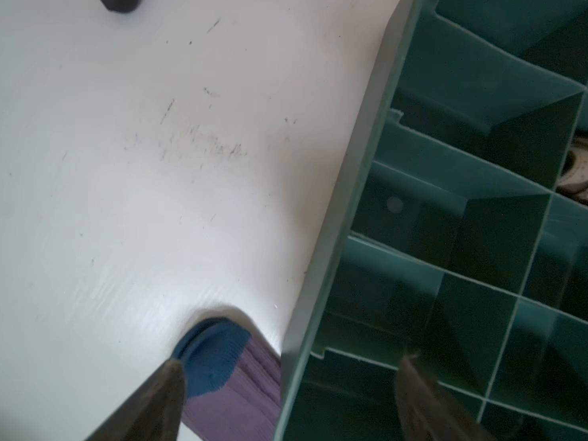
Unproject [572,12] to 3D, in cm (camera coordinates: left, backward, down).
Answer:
(-17.7, -17.2, -12.4)

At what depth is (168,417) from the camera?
82 millimetres

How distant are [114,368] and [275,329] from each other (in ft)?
0.401

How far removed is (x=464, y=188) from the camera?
7.86 inches

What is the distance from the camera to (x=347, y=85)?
212 mm

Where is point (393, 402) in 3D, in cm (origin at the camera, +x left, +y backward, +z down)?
(-8.2, -22.0, 14.2)

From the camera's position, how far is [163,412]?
78 millimetres

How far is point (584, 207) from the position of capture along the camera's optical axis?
0.522ft

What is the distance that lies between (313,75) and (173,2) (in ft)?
0.371

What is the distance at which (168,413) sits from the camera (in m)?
0.082

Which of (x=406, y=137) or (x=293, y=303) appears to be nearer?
(x=406, y=137)

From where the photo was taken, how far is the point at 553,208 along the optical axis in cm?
17.3

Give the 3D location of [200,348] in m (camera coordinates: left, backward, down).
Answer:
(0.066, -0.186, 0.085)

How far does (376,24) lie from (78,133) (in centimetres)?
23.9

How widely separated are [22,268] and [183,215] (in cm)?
11.7

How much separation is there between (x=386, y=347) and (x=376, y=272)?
5.6 centimetres

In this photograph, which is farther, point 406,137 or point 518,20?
point 518,20

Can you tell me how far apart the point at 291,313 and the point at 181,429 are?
11.9 centimetres

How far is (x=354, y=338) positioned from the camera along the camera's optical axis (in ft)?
0.561

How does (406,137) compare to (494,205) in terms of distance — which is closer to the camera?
(406,137)

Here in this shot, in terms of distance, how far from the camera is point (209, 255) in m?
0.202
